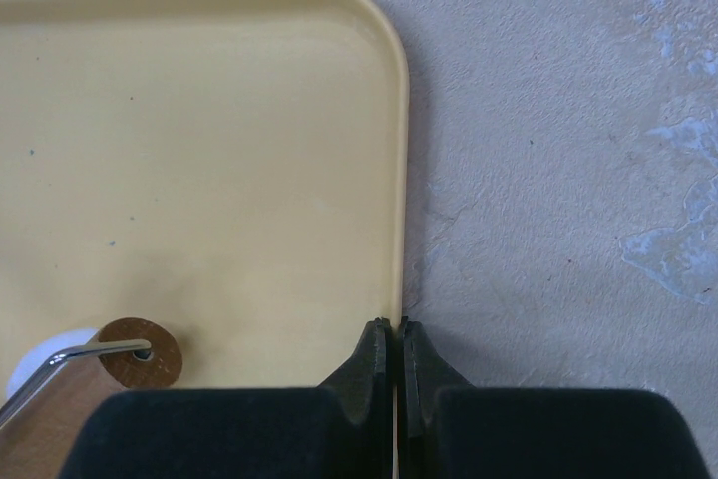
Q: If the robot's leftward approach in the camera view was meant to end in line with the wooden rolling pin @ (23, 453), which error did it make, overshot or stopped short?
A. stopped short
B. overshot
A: A
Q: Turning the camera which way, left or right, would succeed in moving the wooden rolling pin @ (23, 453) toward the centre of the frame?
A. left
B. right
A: A
